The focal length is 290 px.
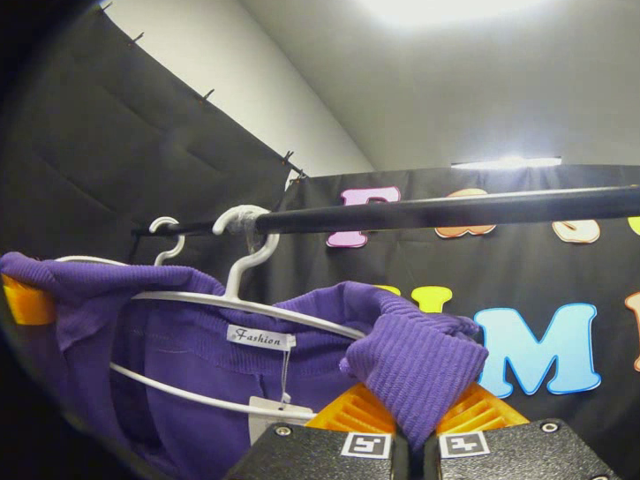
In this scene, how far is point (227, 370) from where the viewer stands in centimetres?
21.4

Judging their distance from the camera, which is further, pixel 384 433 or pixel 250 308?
pixel 250 308

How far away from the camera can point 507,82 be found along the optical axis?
4.733ft

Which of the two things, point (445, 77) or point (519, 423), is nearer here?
point (519, 423)

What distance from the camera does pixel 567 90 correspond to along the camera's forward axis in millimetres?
1208

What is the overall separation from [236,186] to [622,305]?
1512mm

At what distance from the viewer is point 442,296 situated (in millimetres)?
751

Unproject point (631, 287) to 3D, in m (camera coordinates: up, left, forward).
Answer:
(-0.178, -0.827, 0.407)

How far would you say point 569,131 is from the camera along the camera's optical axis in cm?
154.1

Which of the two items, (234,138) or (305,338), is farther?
(234,138)

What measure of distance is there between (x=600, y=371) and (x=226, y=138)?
1.642m

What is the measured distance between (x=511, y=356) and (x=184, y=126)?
4.629ft

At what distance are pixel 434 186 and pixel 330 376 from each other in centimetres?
102.7

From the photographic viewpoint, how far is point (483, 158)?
2.310 m

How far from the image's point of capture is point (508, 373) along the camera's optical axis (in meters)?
0.504

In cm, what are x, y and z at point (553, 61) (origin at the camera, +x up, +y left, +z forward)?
(144.5, -145.9, 105.3)

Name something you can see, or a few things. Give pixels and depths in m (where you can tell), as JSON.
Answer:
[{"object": "rail", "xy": [519, 207], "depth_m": 0.113}, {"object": "cardigan", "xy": [201, 352], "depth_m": 0.215}, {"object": "hanger", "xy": [237, 301]}]

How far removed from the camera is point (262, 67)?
1662 mm
